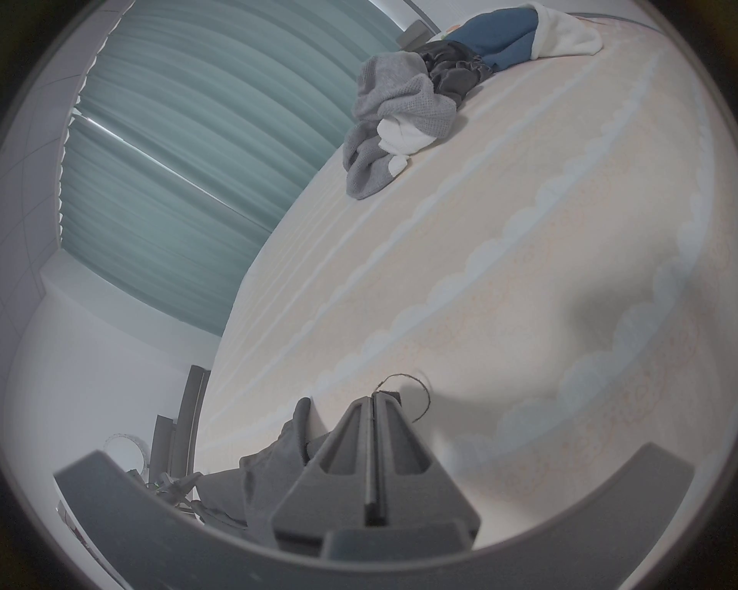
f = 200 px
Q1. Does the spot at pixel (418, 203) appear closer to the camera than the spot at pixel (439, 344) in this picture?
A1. no

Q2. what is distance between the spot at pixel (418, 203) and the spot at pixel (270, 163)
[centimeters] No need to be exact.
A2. 143

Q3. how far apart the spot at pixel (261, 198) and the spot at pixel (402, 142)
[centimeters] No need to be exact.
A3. 141

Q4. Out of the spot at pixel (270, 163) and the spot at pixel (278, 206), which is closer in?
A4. spot at pixel (270, 163)

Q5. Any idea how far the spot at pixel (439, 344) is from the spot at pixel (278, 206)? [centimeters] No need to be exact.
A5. 156

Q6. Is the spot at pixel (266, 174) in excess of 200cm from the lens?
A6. no

